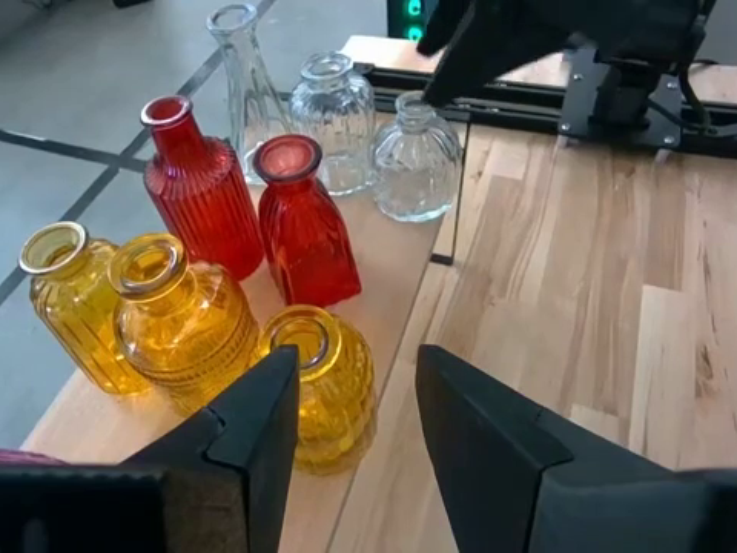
> Is the amber vase seen at x=65, y=258 located at the right of the gripper, in this picture? Answer yes or no.
no
> For this frame, decide whether the end effector is aligned with the red vase seen at x=195, y=177 to within 4 cm. Answer yes or no.
no
> How far in front of the end effector tip, along its axis, is the red vase seen at x=195, y=177 in cm?
Roughly 19.5 cm.
